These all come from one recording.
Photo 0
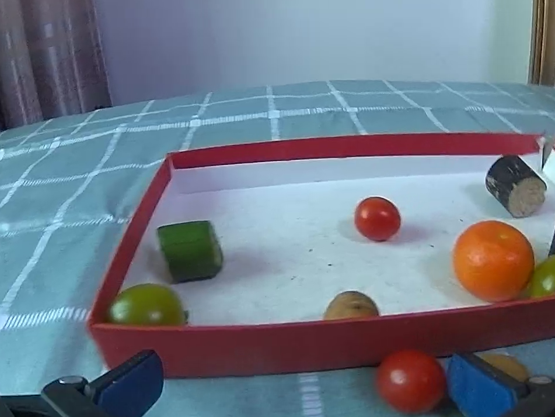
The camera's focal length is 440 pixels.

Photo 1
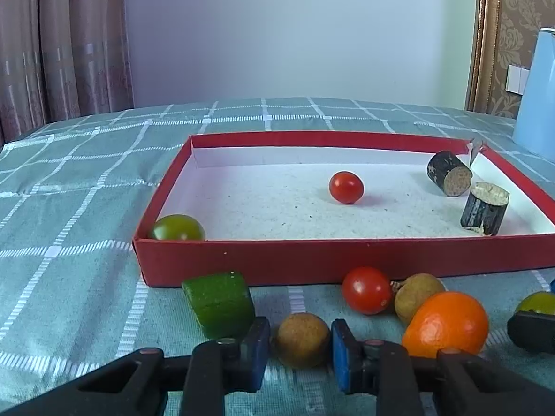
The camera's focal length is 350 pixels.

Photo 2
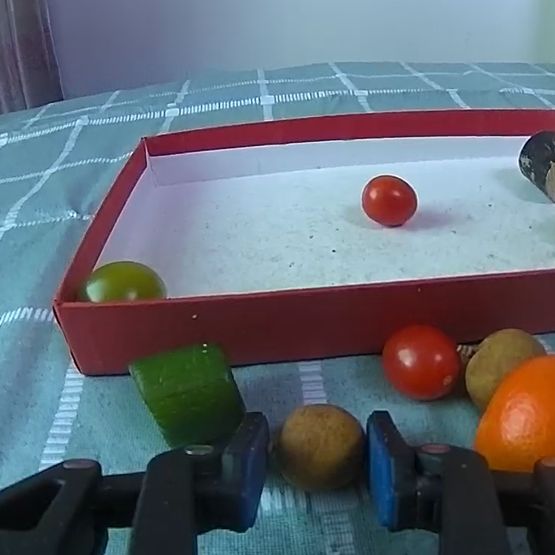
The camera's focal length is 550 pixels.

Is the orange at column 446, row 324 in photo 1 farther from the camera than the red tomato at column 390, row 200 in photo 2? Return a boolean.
false
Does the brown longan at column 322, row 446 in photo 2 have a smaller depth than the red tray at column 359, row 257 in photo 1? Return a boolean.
true
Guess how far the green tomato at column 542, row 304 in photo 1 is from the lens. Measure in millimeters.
151
